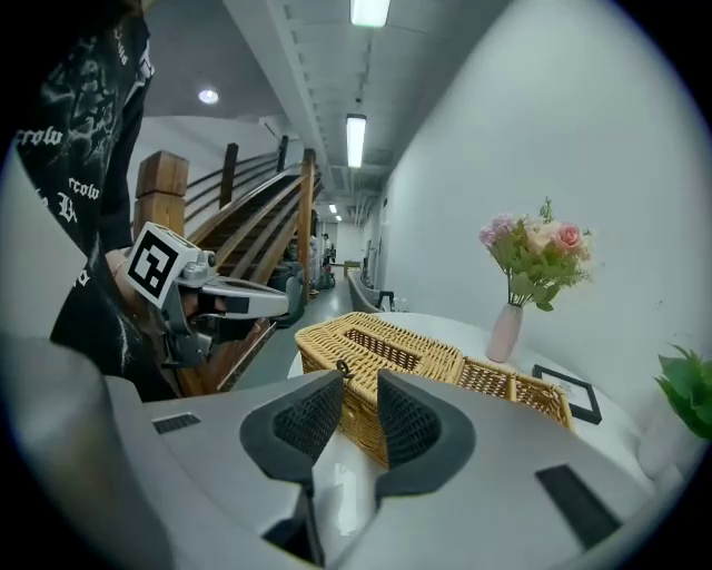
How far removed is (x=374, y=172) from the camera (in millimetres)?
2914

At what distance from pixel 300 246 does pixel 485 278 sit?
2.417m

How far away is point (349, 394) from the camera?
0.461 feet

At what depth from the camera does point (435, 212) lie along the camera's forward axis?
3.641 feet

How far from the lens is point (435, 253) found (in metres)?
1.106

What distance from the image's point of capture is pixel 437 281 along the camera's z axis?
106.4 centimetres

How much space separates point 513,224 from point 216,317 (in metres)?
0.483

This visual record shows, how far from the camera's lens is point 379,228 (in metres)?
3.586

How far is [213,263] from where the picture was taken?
17.7 cm

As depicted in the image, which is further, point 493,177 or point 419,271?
point 419,271

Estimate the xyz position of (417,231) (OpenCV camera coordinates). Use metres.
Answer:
(0.516, -0.510, 1.450)

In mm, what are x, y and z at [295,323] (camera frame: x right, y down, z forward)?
(-833, 461, 2051)

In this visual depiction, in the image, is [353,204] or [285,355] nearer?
[285,355]

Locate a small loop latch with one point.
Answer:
[344,367]

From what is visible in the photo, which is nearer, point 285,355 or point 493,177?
point 493,177

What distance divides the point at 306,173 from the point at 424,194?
1.880 meters

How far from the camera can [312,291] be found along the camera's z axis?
9.931 feet

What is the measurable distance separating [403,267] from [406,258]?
12.7 cm
